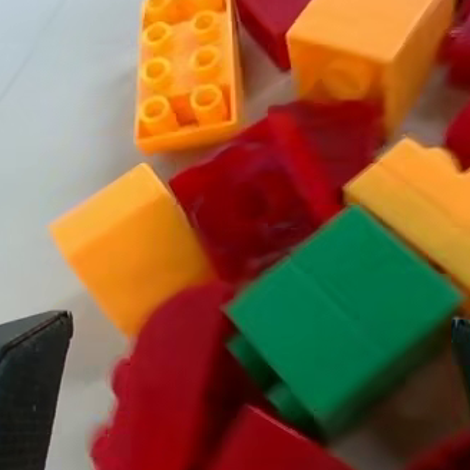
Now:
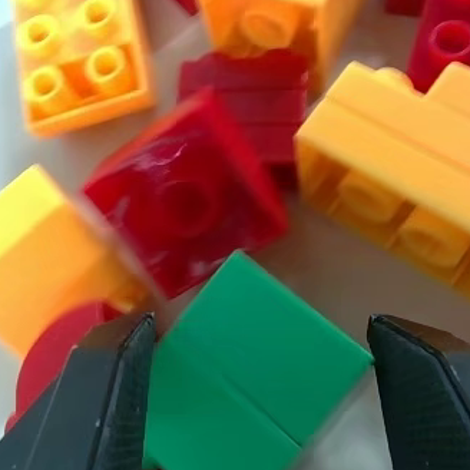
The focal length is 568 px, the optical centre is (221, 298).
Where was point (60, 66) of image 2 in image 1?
[169, 98]
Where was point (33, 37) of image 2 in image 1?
[152, 73]
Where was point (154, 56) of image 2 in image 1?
[246, 99]
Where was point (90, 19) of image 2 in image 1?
[199, 63]
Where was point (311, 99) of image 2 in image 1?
[376, 145]
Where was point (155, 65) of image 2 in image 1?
[247, 107]
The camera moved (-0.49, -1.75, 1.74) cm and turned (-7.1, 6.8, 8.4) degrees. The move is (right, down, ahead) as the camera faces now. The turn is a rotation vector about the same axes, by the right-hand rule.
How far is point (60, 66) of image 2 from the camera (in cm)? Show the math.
Match in image 1: (169, 98)
Lens distortion: small
Without the rotation = (169, 98) rotated by (7.1, -6.8, -8.4) degrees = (59, 25)
Parallax in y = 25 − 66 = -41 px
Pixels from centre = 25 − 298 = -273 px
Depth = (focal length × move down − pixels from centre × move ahead) ÷ parallax = (568 × (-1.75) − (-273) × 1.74) ÷ (-41) = (-994 − (-475.02)) ÷ (-41) = -518.98 ÷ (-41) = 12.7 cm
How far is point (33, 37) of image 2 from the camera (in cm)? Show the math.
Match in image 1: (152, 73)
Lens distortion: small
Without the rotation = (152, 73) rotated by (7.1, -6.8, -8.4) degrees = (35, -1)
Parallax in y = -1 − 37 = -38 px
Pixels from centre = -1 − 298 = -299 px
Depth = (focal length × move down − pixels from centre × move ahead) ÷ parallax = (568 × (-1.75) − (-299) × 1.74) ÷ (-38) = (-994 − (-520.26)) ÷ (-38) = -473.74 ÷ (-38) = 12.5 cm
